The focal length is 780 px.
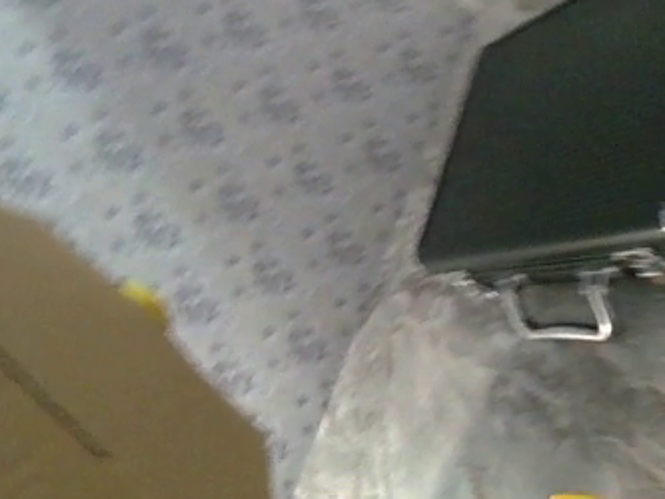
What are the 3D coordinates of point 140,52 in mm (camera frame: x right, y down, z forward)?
(-191, -200, 822)

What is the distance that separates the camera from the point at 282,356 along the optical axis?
865 mm

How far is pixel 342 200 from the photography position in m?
0.89

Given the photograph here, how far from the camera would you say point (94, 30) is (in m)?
0.81

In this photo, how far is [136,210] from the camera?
2.692ft

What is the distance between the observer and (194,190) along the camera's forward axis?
83.8cm

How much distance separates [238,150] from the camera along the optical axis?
0.85m

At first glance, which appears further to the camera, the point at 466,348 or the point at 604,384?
the point at 466,348

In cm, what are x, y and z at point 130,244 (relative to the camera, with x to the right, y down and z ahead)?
(-19.9, -0.5, 81.9)

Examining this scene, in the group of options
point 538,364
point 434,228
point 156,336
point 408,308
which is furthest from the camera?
point 408,308

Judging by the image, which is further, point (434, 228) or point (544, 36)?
point (434, 228)

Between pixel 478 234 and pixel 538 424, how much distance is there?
0.439 feet

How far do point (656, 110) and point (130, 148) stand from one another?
0.56 metres

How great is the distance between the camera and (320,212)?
2.881 feet

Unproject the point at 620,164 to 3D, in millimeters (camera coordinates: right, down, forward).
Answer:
(156, -46, 406)

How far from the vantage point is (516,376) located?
537mm

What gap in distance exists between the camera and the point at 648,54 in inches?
16.50

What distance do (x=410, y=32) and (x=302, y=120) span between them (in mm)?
171

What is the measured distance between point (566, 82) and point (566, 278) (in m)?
0.13

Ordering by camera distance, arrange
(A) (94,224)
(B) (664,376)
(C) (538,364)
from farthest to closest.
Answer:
1. (A) (94,224)
2. (C) (538,364)
3. (B) (664,376)

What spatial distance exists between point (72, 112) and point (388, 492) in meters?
0.47

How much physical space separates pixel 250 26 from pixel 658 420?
0.62 m

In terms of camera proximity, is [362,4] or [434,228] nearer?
[434,228]
